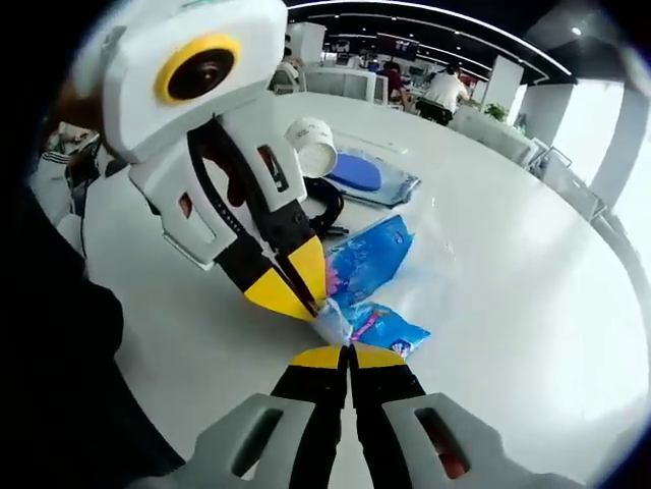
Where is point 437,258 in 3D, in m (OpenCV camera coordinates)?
(0.108, 0.011, 0.232)

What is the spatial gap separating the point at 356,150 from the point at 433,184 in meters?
0.153

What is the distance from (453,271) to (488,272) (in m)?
0.062

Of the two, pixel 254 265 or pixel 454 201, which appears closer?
pixel 254 265

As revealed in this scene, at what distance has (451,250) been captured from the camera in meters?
0.247

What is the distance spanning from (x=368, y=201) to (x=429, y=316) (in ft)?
0.531

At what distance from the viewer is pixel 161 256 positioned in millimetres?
183

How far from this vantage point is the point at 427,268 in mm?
218

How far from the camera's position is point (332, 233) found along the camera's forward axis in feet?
0.732

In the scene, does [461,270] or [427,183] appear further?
[427,183]

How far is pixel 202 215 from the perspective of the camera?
0.083 metres

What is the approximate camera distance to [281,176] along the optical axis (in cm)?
10.4

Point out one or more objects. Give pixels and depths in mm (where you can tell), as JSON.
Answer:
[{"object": "white roll", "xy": [310, 145], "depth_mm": 239}, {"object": "desk", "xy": [529, 306]}]

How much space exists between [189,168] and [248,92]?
0.043m

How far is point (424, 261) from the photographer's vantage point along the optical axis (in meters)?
0.224

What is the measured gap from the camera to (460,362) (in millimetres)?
155

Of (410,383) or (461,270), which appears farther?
(461,270)

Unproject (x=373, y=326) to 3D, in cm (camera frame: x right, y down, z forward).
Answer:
(2.1, 5.5, 14.4)
